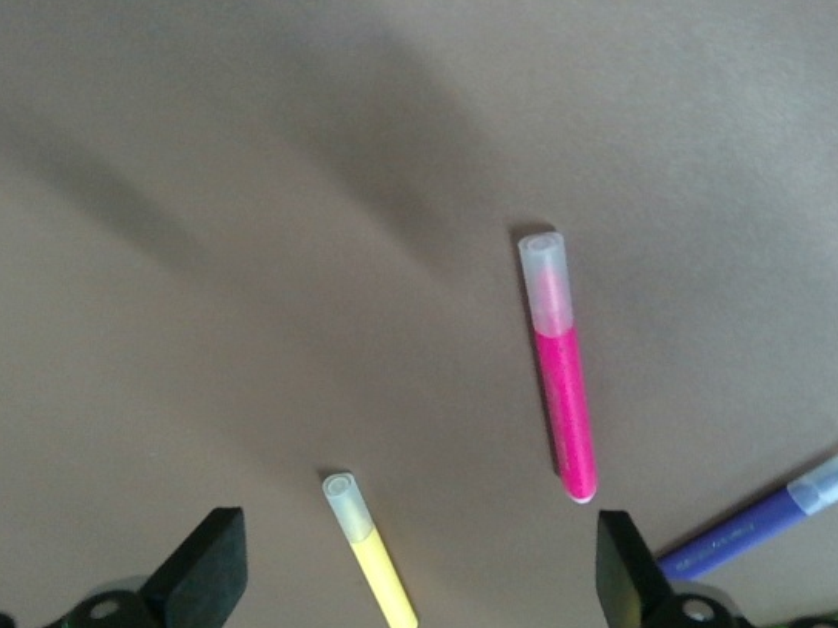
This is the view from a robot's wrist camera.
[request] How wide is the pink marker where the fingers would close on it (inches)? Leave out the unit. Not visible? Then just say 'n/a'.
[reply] 0.6
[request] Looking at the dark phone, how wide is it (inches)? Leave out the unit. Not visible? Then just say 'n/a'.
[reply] n/a
